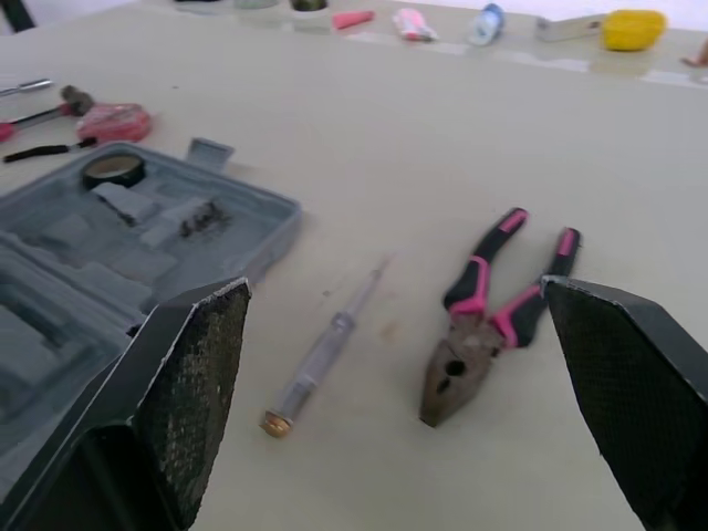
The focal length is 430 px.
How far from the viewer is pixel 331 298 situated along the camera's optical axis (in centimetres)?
24.1

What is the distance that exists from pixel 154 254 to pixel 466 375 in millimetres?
191

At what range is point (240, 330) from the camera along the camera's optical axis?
9.7 centimetres

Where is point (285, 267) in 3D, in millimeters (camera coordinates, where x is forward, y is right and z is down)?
(259, -41, 2)

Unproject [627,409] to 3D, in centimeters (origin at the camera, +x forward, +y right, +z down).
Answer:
(7.1, 4.5, 2.4)

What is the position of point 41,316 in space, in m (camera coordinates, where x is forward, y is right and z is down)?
(0.223, -0.163, 0.027)

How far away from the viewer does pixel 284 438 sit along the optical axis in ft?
0.599

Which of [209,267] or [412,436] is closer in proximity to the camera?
[412,436]

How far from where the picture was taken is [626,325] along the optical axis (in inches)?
2.82

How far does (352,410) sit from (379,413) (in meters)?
0.012

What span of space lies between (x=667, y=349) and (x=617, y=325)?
1.0 centimetres

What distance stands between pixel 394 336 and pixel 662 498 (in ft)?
0.514

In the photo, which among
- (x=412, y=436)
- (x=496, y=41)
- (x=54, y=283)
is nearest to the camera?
(x=412, y=436)

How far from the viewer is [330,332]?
0.222m

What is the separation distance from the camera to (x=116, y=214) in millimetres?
294

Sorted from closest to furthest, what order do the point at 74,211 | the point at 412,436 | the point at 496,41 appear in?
the point at 412,436
the point at 74,211
the point at 496,41

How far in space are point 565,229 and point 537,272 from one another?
4.3 cm

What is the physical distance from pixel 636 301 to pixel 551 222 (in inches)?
8.59

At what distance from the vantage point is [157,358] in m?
0.061

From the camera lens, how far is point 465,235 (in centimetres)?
27.2

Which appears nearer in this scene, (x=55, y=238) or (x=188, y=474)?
(x=188, y=474)

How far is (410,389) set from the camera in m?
0.196

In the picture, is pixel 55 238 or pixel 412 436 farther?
pixel 55 238
